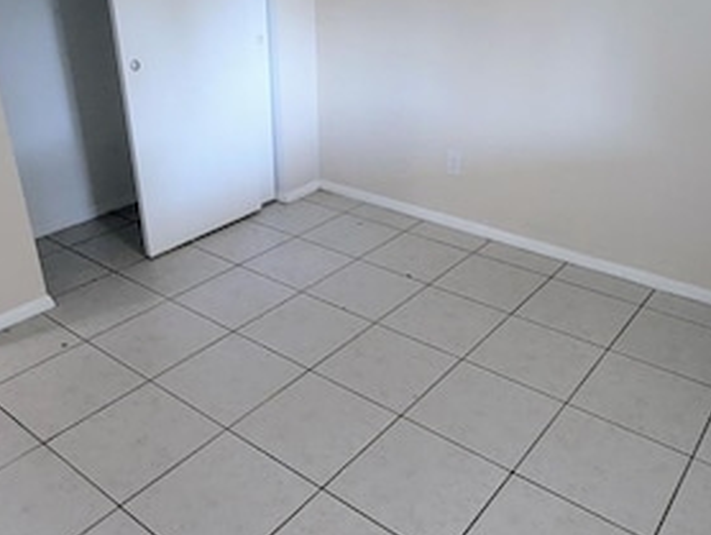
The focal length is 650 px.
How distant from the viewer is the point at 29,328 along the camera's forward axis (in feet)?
8.47

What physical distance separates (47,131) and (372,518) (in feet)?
8.11

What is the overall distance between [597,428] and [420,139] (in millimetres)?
1739

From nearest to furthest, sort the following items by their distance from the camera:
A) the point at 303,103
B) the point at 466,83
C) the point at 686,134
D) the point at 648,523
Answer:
the point at 648,523 < the point at 686,134 < the point at 466,83 < the point at 303,103

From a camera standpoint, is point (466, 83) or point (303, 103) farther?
point (303, 103)

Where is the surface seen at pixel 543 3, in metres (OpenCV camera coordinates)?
(0.79, -1.12, 2.68)

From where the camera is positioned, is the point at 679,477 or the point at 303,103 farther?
the point at 303,103

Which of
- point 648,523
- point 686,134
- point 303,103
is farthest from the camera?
point 303,103

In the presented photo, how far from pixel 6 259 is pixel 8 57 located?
3.41ft

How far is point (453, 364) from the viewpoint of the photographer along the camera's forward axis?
2.42 m

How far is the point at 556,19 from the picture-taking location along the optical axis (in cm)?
267

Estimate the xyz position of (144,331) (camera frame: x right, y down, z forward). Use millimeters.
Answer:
(-837, 239, 2581)

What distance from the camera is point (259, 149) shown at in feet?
11.4

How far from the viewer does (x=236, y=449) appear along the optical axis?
2.04 meters

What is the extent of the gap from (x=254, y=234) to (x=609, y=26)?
192 cm

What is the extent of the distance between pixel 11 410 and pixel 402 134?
2.19m

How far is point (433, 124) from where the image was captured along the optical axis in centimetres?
325

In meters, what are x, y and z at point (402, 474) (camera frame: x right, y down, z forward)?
(0.14, 0.60, 1.96)

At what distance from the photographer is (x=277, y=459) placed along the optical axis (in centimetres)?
201

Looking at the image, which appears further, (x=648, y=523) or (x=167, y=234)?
(x=167, y=234)

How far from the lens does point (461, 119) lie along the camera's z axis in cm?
314

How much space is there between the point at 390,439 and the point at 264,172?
6.27ft

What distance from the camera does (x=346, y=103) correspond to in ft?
11.6
